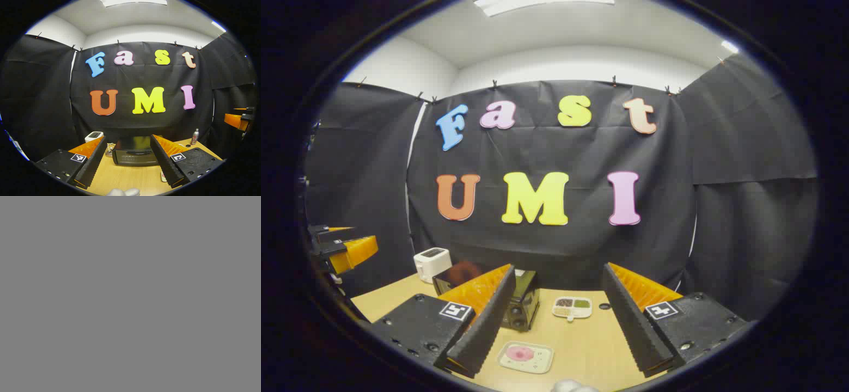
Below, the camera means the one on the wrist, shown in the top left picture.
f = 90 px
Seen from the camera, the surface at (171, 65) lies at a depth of 0.880 meters.
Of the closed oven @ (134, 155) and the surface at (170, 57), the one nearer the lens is the closed oven @ (134, 155).
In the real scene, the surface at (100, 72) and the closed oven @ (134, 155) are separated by 0.946 meters, point to point.
